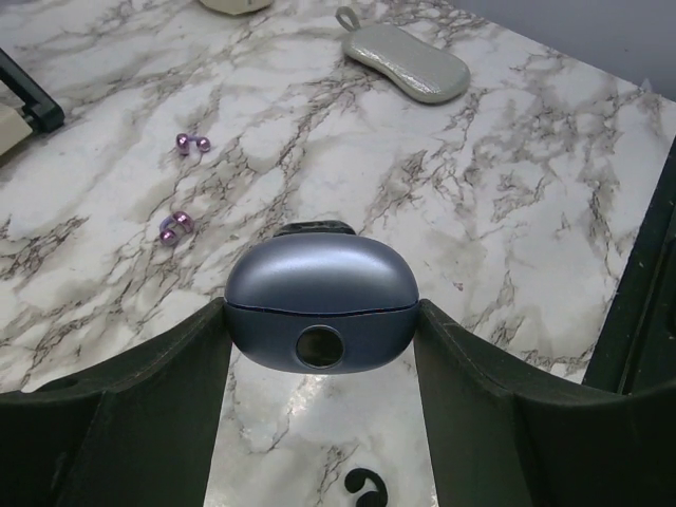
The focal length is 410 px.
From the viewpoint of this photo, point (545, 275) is 34.2 cm away.
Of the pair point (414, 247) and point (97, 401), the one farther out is point (414, 247).
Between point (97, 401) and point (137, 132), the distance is 38.3 cm.
